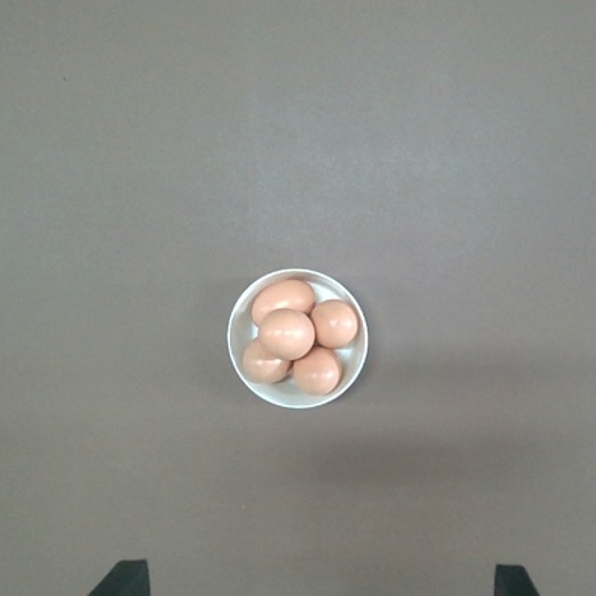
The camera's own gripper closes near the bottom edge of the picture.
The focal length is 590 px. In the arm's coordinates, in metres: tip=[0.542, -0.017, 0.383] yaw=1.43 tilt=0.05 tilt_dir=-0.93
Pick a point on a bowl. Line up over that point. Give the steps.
Bowl: at (283, 394)
Spot straight below the gripper: (366, 366)
Offset right in the picture: about -0.070 m
Offset up in the picture: about -0.017 m
Picture right, in the arm's axes = (cos(yaw), sin(yaw)) = (cos(1.43), sin(1.43)) = (0.140, 0.990)
Picture up, in the arm's axes = (-sin(yaw), cos(yaw)) = (-0.990, 0.140)
Move = offset right * picture right + offset up * picture up = -0.070 * (0.140, 0.990) + (-0.017) * (-0.990, 0.140) = (0.007, -0.072) m
Goal = tip + move = (0.542, -0.017) + (0.007, -0.072) = (0.549, -0.089) m
Distance to move = sqrt(0.007^2 + (-0.072)^2) = 0.072 m
Lined up before the move (within 0.02 m)? 0.072 >= 0.02, so no
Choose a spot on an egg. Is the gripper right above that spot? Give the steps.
Egg: at (291, 294)
Spot straight below the gripper: (366, 366)
Offset right in the picture: about -0.062 m
Offset up in the picture: about 0.069 m
Picture right, in the arm's axes = (cos(yaw), sin(yaw)) = (cos(1.43), sin(1.43)) = (0.140, 0.990)
Picture up, in the arm's axes = (-sin(yaw), cos(yaw)) = (-0.990, 0.140)
Move = offset right * picture right + offset up * picture up = -0.062 * (0.140, 0.990) + 0.069 * (-0.990, 0.140) = (-0.077, -0.052) m
Goal = tip + move = (0.542, -0.017) + (-0.077, -0.052) = (0.465, -0.069) m
Distance to move = sqrt((-0.077)^2 + (-0.052)^2) = 0.093 m
Lined up (within 0.02 m)? 0.093 >= 0.02, so no
